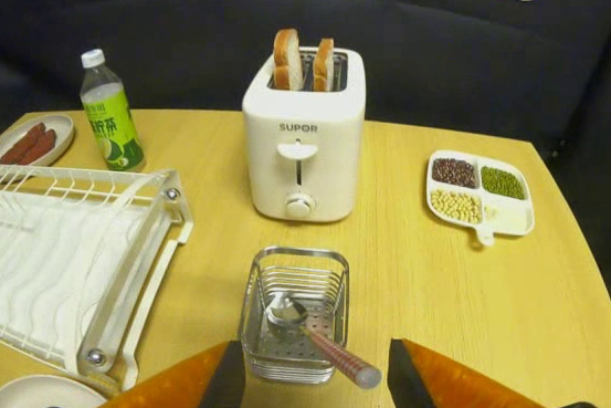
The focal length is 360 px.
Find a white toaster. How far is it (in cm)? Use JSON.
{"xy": [299, 122], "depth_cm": 32.3}
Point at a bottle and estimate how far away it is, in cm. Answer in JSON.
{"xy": [104, 91], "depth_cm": 37.6}
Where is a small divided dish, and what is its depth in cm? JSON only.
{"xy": [492, 212], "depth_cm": 42.9}
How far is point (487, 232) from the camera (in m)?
0.399
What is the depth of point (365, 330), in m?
0.322
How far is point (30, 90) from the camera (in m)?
0.618
